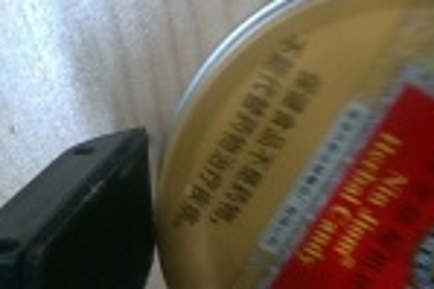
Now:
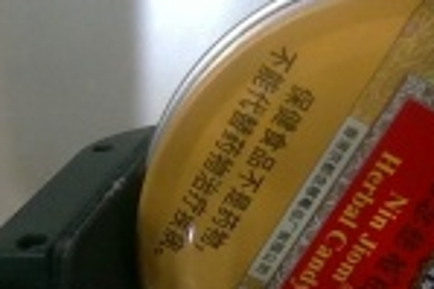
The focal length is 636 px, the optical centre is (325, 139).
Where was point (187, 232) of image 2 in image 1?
moved
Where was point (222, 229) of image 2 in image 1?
moved
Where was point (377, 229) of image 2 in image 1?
moved
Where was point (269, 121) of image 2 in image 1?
moved
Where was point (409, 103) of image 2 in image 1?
moved
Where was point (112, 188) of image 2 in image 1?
on the gripper
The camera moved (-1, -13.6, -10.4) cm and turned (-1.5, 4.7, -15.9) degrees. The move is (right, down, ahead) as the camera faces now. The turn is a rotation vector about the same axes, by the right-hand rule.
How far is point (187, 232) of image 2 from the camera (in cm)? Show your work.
Match in image 1: it moved, so can't triangulate
Estimated depth ≈ 7.9 cm
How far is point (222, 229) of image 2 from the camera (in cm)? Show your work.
Match in image 1: it moved, so can't triangulate
Estimated depth ≈ 7.8 cm
